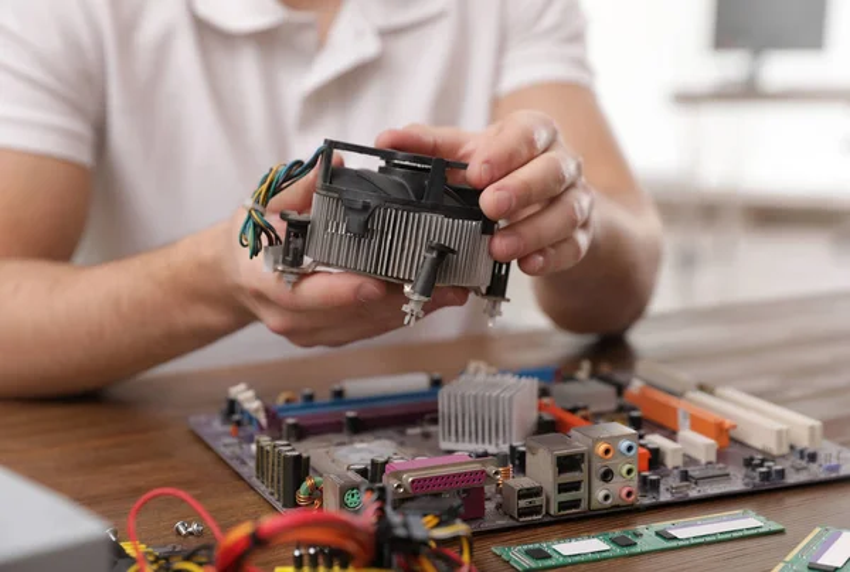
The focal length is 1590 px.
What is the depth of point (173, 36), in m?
1.039
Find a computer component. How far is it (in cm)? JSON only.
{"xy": [387, 225], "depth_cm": 66.8}
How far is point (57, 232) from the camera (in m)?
0.959
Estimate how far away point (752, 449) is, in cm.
76.7
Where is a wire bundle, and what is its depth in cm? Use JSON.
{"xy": [264, 200], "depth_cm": 72.5}
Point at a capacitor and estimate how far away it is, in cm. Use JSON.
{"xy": [291, 477], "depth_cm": 68.2}
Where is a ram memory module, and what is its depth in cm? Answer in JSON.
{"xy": [638, 540], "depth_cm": 66.2}
